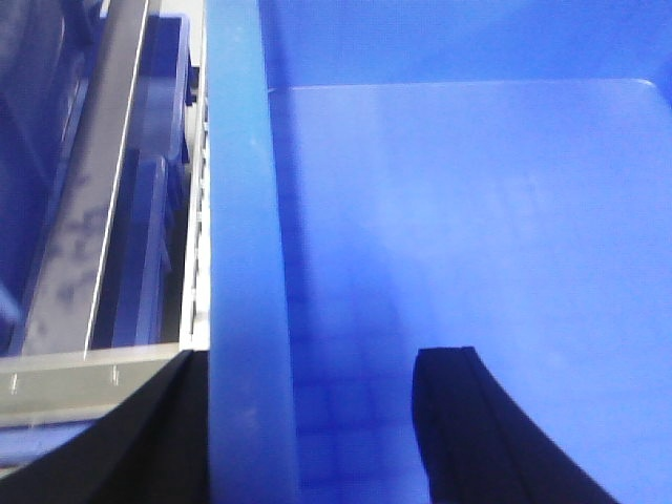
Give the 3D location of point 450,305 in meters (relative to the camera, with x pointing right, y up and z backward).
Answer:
(0.068, -0.040, -0.280)

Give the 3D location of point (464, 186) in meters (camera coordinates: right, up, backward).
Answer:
(0.085, 0.027, -0.317)

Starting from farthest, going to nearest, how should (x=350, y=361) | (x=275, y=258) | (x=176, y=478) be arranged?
(x=350, y=361), (x=275, y=258), (x=176, y=478)

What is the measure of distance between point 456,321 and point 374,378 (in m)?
0.053

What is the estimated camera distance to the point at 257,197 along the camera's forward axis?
0.131 meters

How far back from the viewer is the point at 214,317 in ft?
0.368

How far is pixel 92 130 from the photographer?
0.396m

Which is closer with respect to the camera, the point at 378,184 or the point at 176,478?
the point at 176,478

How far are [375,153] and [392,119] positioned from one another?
3.0 centimetres

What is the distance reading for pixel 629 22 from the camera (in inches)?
12.61

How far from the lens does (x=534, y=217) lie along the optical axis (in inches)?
12.27

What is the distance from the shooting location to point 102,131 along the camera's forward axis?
1.300 feet

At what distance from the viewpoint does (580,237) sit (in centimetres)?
30.9

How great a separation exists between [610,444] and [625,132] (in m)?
0.200

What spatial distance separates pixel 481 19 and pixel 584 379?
8.16 inches

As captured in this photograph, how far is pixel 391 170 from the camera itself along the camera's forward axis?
31.7 cm

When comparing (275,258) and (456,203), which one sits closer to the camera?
(275,258)

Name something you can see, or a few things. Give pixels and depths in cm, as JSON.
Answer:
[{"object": "grey rail", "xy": [85, 242], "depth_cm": 34.2}]
